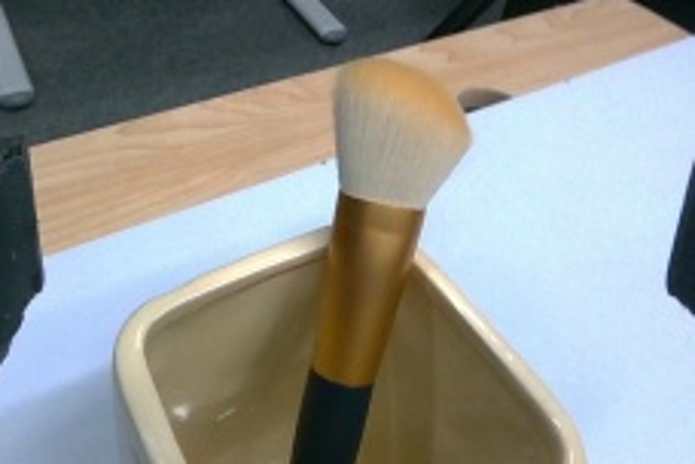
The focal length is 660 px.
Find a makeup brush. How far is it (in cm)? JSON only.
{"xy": [364, 267], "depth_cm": 15.6}
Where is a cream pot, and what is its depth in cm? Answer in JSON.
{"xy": [452, 419], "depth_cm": 17.3}
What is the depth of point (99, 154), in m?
0.38
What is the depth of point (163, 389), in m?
0.17
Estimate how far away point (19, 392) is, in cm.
24.7
